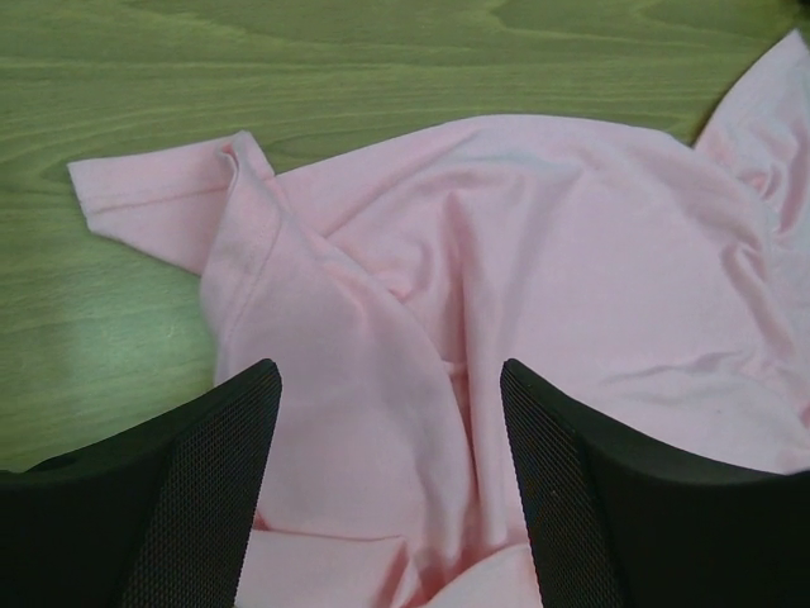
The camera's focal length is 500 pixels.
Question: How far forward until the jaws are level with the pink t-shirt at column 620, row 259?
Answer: 131 millimeters.

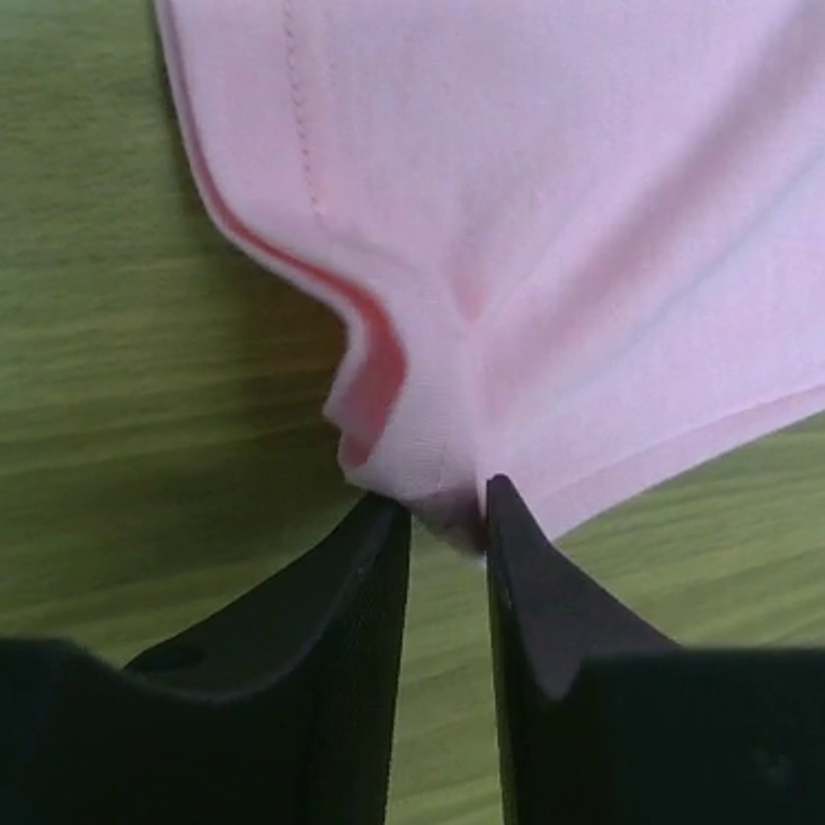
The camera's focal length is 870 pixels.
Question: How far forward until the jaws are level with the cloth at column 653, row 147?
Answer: 56 millimeters.

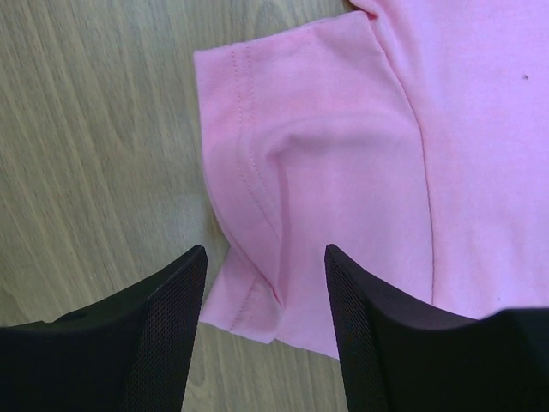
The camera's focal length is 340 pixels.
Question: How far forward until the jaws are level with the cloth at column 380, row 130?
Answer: 50 millimeters.

